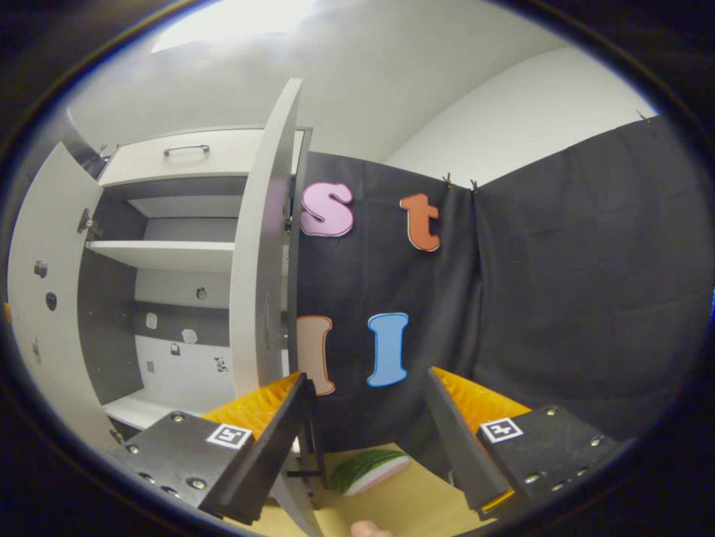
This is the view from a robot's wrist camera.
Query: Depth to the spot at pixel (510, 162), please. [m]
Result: 0.945 meters or so.
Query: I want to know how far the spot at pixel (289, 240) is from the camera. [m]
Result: Around 0.376 meters.
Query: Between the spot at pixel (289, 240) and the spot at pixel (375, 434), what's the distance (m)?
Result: About 0.905 meters.
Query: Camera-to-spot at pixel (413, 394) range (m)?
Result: Estimated at 0.787 meters.
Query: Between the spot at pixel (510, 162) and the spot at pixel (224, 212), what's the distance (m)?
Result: ~1.289 meters
